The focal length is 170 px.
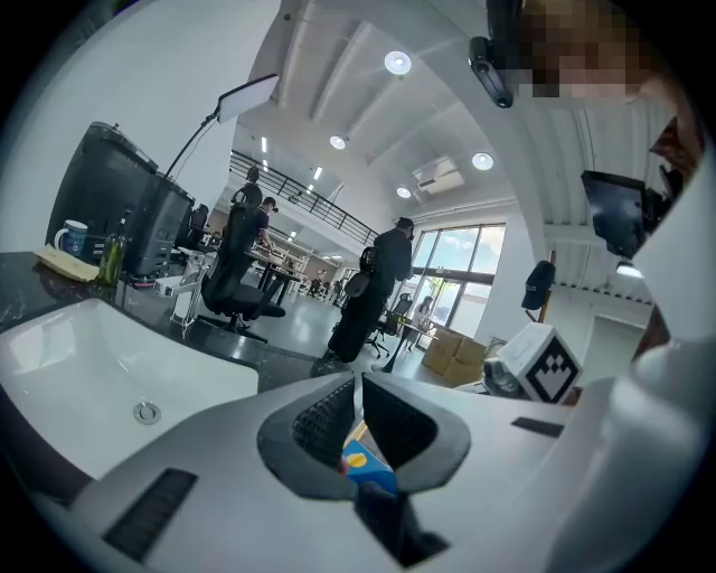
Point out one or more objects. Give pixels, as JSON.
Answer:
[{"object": "blue squeegee", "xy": [361, 463]}]

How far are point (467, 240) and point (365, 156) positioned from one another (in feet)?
14.892

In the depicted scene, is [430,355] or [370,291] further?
[430,355]

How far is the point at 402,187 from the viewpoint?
5.337m

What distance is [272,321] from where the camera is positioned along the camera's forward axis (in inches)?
82.96

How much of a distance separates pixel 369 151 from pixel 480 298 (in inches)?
227.91

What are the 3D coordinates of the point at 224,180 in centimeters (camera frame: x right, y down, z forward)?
(-309.9, -250.4, 296.0)

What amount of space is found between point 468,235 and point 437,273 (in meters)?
1.507

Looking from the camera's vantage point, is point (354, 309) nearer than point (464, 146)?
Yes

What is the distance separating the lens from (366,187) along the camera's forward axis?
6080mm

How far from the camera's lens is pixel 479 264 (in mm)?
3952

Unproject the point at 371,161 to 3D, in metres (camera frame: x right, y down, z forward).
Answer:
(0.545, -4.575, 5.302)

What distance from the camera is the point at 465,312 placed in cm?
393.1

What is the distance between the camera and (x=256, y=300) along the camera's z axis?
43.81 inches

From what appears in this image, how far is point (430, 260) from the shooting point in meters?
5.449

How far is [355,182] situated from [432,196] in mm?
2914

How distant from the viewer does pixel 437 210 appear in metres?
5.000

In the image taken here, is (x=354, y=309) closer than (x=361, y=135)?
Yes
